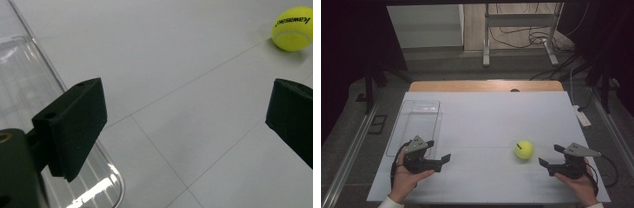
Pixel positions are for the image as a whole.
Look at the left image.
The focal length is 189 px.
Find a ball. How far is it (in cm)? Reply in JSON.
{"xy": [297, 28], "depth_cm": 27.4}
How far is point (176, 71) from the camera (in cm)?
24.5
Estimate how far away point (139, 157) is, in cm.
17.2
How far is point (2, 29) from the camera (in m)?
0.241
